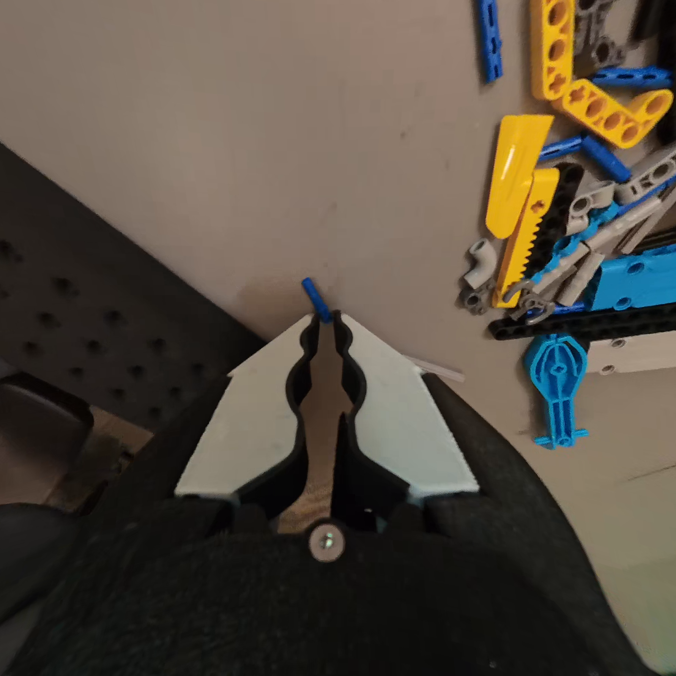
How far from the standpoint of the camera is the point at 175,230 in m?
0.13

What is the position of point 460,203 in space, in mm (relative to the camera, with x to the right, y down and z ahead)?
(49, -53, 125)

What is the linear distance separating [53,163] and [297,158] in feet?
0.32

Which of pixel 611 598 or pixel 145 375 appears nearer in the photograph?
pixel 145 375

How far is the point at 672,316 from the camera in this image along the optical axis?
142 mm

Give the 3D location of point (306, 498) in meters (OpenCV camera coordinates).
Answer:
(-0.029, 0.146, 0.272)

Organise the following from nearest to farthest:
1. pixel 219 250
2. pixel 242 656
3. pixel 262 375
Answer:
pixel 242 656, pixel 262 375, pixel 219 250

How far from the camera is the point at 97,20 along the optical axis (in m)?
0.10

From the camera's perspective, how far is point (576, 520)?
0.27m

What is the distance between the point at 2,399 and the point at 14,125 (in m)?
0.19

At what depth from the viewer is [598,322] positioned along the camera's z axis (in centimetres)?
14.5

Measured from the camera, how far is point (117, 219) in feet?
0.43

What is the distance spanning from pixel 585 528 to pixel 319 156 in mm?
365

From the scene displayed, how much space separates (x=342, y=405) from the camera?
194mm

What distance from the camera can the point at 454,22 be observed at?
9.6 centimetres

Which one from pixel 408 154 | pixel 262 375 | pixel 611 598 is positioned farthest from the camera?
pixel 611 598

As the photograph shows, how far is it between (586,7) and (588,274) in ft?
0.28

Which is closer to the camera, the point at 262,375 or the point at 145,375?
the point at 262,375

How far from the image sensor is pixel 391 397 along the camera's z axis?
0.285ft

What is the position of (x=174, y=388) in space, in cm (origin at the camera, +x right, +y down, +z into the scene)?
(-8.8, 2.7, 16.0)

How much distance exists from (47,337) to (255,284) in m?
0.10

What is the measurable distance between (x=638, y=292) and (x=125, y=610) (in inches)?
7.68

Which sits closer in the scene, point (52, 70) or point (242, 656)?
point (242, 656)
